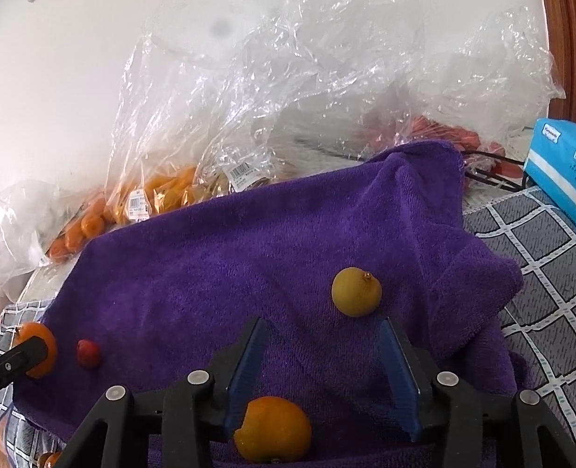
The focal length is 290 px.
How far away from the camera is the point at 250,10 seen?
282mm

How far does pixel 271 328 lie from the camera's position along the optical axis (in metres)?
0.16

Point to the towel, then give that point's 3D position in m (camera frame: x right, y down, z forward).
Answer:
(223, 268), at (-0.050, 0.027, 0.218)

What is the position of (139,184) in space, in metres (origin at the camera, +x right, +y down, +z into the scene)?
(-0.194, -0.065, 0.335)

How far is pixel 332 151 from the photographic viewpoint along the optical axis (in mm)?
259

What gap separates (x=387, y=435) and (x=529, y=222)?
0.18 meters

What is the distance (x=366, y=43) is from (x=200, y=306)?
0.23 meters

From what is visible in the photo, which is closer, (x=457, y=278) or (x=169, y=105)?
(x=457, y=278)

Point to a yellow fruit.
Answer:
(356,291)

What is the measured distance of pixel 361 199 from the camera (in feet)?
0.69

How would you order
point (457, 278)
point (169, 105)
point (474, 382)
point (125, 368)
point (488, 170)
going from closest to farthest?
point (474, 382)
point (457, 278)
point (125, 368)
point (488, 170)
point (169, 105)

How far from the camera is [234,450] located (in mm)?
110

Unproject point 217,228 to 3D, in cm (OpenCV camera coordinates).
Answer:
(-6.2, -0.5, 24.9)

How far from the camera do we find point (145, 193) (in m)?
0.31

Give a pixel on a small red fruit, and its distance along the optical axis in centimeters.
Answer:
(87, 353), 16.4 centimeters

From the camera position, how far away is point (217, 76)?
0.29 metres

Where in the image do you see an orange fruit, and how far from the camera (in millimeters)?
(273, 429), 93 millimeters

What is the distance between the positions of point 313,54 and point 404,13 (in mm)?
79

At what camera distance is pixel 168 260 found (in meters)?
0.25

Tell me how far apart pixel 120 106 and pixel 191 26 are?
0.452 feet

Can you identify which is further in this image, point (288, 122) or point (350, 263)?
point (288, 122)
